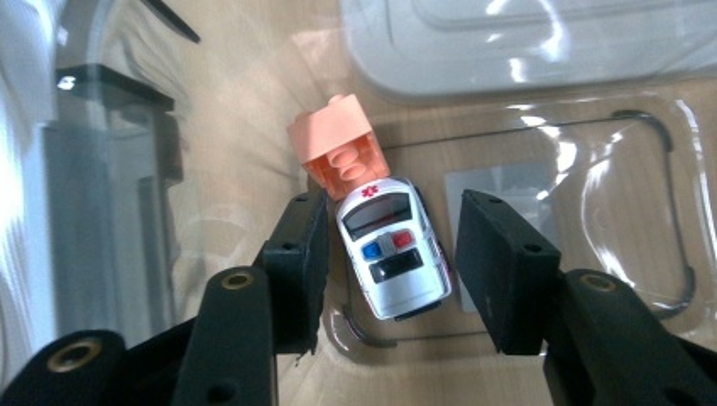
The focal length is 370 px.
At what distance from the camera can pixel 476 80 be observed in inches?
7.25

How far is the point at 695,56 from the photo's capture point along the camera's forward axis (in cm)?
17.9

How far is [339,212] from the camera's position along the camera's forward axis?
0.550ft

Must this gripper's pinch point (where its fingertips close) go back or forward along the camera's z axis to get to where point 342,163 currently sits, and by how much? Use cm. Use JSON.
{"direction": "forward", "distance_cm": 4.2}

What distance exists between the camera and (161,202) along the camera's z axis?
0.087m

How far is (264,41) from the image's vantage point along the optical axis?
0.199 m

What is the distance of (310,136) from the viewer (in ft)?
0.484

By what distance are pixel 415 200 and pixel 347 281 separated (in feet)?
0.196

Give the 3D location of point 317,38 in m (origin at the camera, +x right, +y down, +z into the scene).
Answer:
(-0.022, -0.088, 0.196)

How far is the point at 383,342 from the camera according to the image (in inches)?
7.36

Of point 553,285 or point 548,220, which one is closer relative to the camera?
point 553,285

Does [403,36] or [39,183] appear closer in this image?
[39,183]

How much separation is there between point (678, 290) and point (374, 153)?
0.541ft

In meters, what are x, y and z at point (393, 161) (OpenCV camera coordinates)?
(0.018, -0.021, 0.190)

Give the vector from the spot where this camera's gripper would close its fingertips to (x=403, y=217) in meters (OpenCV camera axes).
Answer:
(0.010, 0.000, 0.039)

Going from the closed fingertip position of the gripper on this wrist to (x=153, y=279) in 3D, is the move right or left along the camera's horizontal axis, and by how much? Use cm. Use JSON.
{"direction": "left", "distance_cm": 5.6}

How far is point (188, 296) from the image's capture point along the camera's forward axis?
0.645ft

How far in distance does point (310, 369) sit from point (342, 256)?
6.1cm

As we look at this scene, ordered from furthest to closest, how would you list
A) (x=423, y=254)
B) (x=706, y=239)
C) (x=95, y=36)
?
(x=706, y=239) → (x=423, y=254) → (x=95, y=36)

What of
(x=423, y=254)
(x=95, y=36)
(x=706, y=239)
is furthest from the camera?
(x=706, y=239)

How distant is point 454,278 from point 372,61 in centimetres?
11.8

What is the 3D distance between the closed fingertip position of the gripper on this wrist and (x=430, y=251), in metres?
0.043

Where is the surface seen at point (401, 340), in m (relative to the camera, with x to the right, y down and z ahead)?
(0.022, 0.070, 0.186)

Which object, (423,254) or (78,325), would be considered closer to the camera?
(78,325)

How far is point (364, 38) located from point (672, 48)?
0.497 feet

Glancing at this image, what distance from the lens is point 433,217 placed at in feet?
0.612

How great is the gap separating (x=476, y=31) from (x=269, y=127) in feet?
0.386
